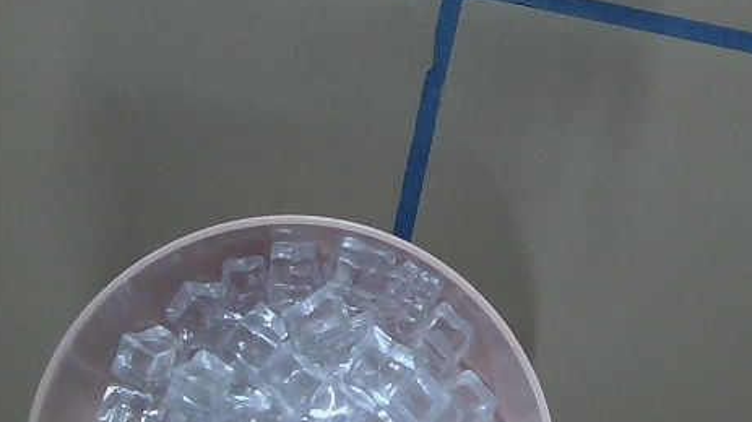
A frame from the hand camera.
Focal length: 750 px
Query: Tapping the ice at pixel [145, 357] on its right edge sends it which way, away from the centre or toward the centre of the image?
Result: away from the centre
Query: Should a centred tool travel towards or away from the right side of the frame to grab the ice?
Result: away from
